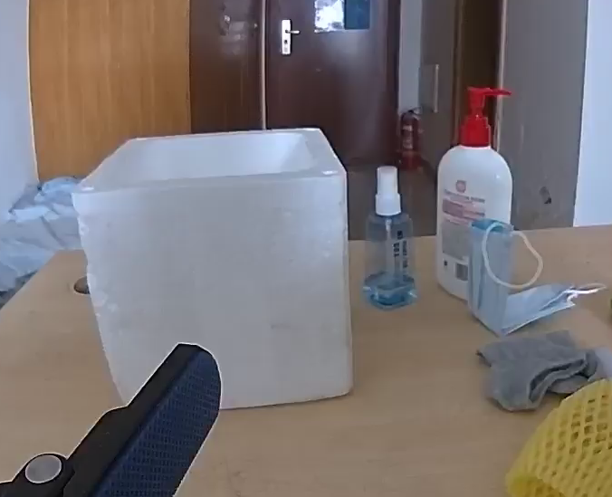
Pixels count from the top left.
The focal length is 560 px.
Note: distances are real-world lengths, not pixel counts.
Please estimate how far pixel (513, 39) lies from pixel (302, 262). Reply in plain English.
Going straight from pixel (513, 39) to pixel (302, 262) covers 2.17 m.
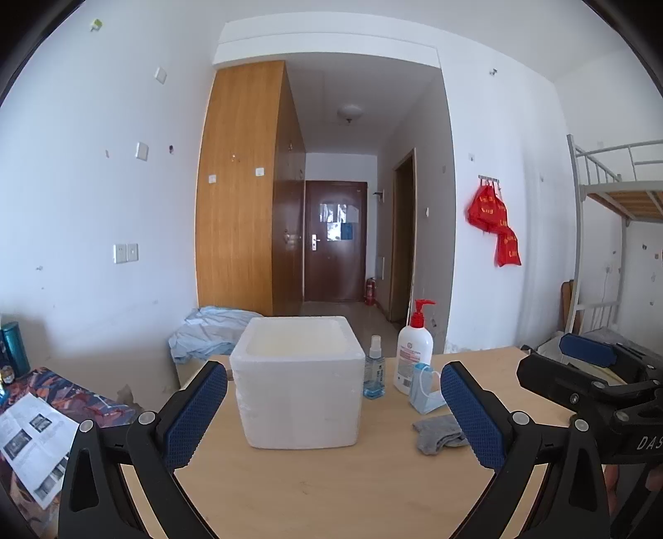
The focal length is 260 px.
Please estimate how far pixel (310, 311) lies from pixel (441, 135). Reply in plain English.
Going straight from pixel (310, 311) to pixel (441, 135) covers 2.90 m.
